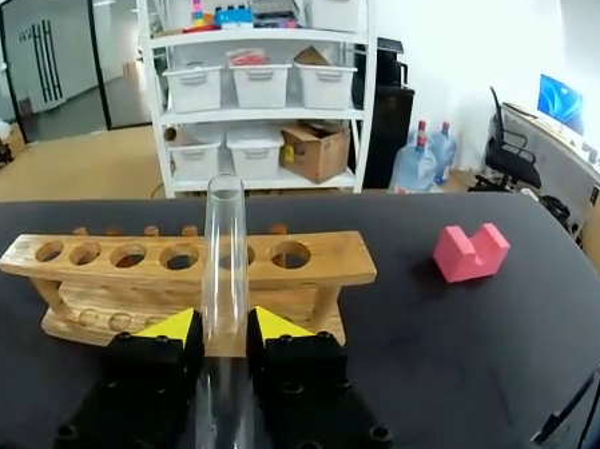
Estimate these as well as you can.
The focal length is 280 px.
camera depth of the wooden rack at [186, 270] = 0.13 meters
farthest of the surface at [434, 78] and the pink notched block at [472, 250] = The surface at [434, 78]
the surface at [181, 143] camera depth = 1.41 meters
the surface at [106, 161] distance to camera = 2.09 meters
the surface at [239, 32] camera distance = 1.08 meters
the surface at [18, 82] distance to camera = 1.94 meters
